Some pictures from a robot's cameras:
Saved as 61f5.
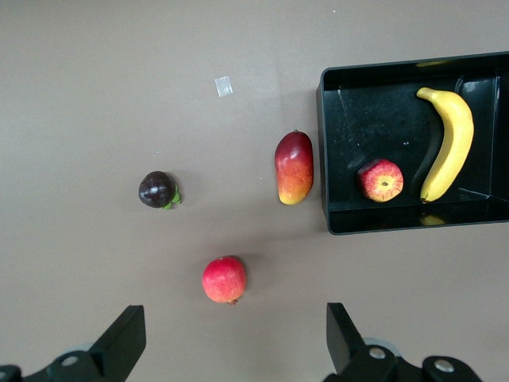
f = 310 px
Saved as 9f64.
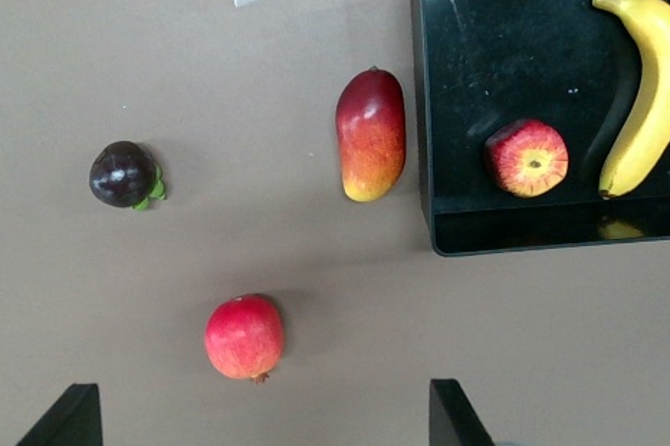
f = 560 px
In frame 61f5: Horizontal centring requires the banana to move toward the left.
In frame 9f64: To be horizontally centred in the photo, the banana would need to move left.
